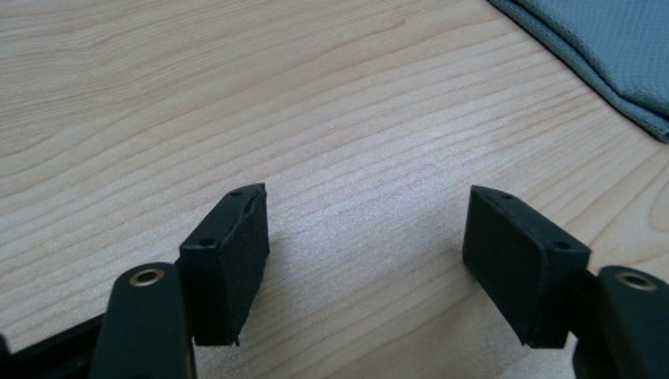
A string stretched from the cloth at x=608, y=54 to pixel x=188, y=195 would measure 18 cm.
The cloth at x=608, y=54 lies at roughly 15 cm from the camera.
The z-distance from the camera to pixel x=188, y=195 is 12 cm.
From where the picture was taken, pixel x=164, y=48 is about 16 cm away.
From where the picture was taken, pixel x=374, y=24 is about 17 cm away.
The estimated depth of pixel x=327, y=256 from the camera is 11 cm.
